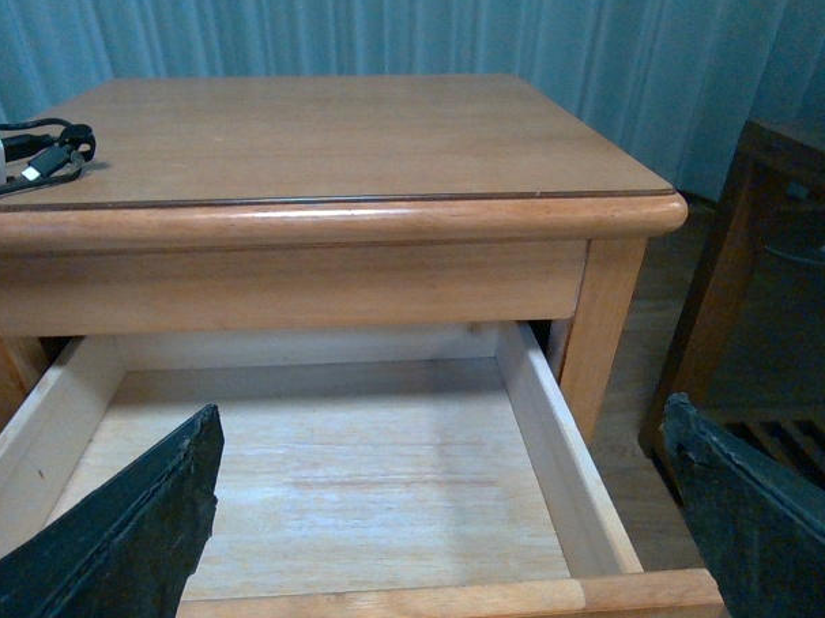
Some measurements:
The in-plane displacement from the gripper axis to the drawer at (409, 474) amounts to 0.2 inches to the right and 9.4 inches down.
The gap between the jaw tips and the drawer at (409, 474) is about 12.2 inches.
